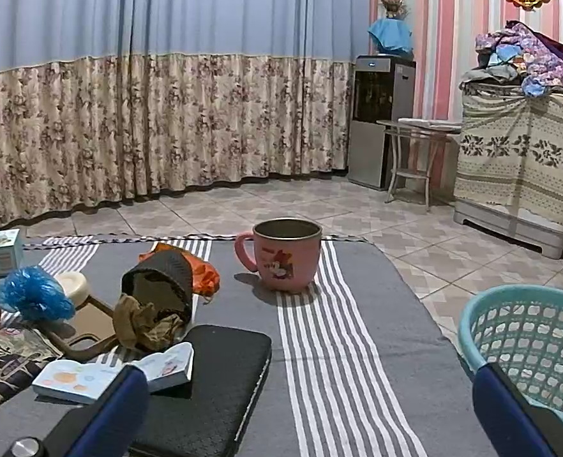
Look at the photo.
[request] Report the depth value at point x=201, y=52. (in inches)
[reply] Around 93.8 inches.
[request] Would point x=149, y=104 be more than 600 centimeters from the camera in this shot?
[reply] No.
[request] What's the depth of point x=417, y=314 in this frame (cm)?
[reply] Maybe 40.2 centimeters.
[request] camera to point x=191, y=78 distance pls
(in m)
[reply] 2.413 meters, roughly.
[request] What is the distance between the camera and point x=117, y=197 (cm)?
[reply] That's 236.1 centimeters.
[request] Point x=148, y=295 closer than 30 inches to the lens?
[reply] Yes.
